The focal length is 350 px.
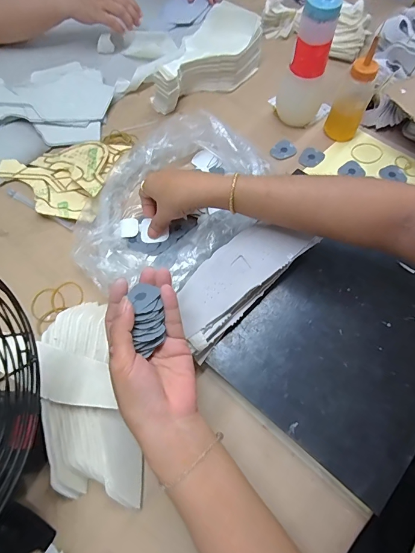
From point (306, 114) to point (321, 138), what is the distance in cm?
6.9

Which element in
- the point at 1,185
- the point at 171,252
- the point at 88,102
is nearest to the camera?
the point at 171,252

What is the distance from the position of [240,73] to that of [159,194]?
34.0 centimetres

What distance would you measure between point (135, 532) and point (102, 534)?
32 millimetres

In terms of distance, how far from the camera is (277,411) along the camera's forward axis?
1.211 feet

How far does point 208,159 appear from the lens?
53.0cm

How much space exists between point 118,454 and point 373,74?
0.555m

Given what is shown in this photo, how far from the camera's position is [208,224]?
1.532 feet

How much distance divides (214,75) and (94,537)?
2.170ft

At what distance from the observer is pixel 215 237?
0.445 metres

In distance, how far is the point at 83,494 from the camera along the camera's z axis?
1.172 ft

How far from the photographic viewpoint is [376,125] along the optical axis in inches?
22.34

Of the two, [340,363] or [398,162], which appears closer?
[340,363]

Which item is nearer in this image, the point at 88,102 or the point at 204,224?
the point at 204,224

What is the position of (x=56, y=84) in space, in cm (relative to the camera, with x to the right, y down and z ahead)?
(-26.5, -33.8, 61.8)

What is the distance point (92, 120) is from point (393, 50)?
51.6cm

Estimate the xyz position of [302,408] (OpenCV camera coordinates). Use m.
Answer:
(0.100, 0.139, 0.369)

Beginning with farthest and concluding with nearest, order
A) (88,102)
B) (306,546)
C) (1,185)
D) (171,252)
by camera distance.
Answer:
(88,102) > (1,185) > (171,252) > (306,546)

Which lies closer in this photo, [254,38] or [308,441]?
[308,441]

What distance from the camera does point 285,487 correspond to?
0.359 m

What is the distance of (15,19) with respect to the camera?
0.644 meters

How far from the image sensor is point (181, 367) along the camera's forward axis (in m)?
0.311

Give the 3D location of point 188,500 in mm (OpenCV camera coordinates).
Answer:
(-15, 174, 273)
